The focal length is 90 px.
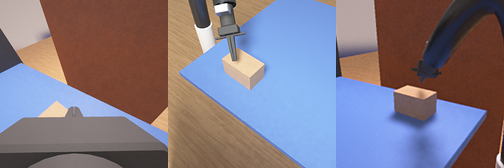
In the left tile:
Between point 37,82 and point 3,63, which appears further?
point 3,63

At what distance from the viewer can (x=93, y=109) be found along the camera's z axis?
10.47 inches

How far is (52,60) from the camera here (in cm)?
221.7

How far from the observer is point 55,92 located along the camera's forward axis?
333mm

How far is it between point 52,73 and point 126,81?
4.846ft

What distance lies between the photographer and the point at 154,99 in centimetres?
58.1

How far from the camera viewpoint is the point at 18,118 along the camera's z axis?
263 millimetres

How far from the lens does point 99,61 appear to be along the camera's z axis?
63.3cm

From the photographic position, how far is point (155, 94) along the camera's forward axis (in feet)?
1.82

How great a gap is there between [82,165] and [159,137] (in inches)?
10.21

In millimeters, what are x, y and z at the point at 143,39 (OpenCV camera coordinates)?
(267, -205, 426)

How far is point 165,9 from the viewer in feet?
1.11

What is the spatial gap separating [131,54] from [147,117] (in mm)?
519

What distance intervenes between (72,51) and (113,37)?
0.36 m

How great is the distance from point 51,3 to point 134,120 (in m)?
0.81

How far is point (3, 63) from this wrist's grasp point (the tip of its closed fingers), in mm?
680

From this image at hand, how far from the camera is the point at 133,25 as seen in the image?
1.354ft

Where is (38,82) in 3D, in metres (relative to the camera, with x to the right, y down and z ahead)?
(-0.228, -0.010, 0.400)

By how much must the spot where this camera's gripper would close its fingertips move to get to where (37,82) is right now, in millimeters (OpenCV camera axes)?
(-216, -51, 257)

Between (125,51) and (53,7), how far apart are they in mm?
566

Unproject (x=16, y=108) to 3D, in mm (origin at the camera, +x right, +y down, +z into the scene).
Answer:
(-258, 92, 294)
